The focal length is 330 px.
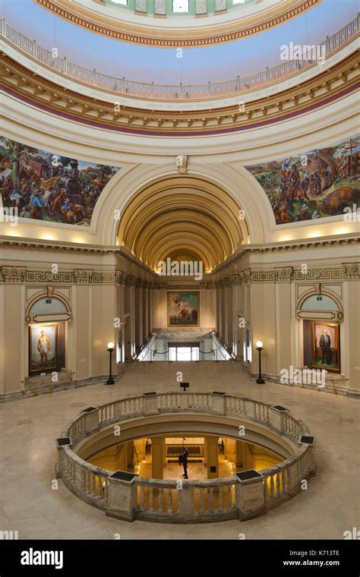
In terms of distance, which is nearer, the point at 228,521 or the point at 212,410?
the point at 228,521

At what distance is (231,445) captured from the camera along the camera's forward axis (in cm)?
1712

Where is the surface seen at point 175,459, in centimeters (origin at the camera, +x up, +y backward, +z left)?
(-922, -1789, 22)

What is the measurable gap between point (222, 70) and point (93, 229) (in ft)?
32.7

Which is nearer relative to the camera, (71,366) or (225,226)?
(71,366)

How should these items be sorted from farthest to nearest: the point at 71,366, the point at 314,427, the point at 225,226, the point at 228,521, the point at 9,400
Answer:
the point at 225,226
the point at 71,366
the point at 9,400
the point at 314,427
the point at 228,521

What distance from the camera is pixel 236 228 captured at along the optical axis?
19.2 meters

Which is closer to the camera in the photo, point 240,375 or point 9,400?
point 9,400

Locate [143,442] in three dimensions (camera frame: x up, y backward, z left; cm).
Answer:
(-830, -1784, 198)

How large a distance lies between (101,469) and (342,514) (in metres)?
4.42

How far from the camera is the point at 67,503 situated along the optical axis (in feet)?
20.4

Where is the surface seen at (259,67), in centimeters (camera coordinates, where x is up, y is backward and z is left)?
(1038, -1558, -372)

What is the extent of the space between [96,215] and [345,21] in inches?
502

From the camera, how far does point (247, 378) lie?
51.8ft

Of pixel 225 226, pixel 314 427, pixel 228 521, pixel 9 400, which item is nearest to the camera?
pixel 228 521

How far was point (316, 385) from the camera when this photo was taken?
13.7 meters

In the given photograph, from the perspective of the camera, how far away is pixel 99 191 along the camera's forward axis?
15.6 m

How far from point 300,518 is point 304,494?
81 centimetres

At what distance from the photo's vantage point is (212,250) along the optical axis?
108 ft

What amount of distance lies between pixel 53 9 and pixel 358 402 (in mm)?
19592

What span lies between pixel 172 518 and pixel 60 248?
36.9 feet

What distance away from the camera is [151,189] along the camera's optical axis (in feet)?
56.9

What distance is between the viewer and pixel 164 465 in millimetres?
17172
